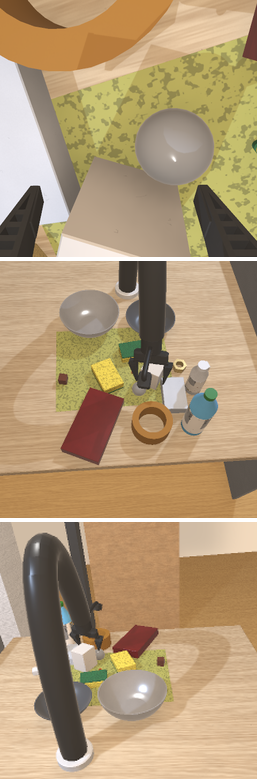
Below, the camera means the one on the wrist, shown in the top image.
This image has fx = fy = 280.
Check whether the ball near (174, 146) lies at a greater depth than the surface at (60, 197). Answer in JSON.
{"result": false}
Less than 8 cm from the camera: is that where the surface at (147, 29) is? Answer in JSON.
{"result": false}
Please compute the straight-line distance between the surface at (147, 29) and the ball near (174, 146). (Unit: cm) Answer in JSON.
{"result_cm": 5.6}
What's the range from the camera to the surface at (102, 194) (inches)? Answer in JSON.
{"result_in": 5.9}
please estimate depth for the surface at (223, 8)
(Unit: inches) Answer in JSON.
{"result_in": 6.1}
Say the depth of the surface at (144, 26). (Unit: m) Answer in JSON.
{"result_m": 0.115}
